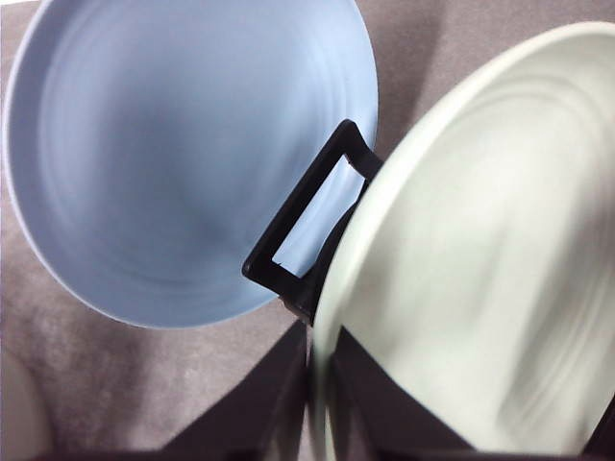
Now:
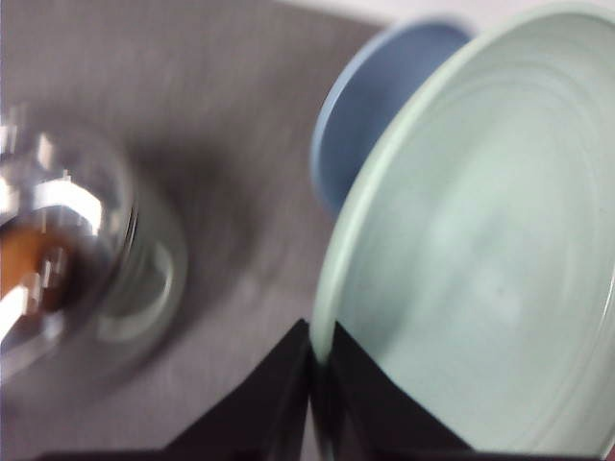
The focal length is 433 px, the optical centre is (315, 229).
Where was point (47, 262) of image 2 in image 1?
out of view
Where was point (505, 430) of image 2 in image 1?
out of view
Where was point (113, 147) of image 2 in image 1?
out of view
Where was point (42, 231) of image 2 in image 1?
out of view
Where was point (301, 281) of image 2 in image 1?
hidden
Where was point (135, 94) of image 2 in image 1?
out of view
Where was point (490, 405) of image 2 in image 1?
out of view
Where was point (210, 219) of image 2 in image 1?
[71, 359]
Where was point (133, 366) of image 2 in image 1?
out of view
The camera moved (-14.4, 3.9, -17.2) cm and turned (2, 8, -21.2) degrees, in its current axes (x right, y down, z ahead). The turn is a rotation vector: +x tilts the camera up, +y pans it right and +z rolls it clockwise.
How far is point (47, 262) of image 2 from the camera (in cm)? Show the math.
In image 1: out of view, so can't triangulate
Estimated depth ≈ 36.7 cm
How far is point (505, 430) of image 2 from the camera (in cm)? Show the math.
In image 1: out of view, so can't triangulate
Estimated depth ≈ 18.2 cm
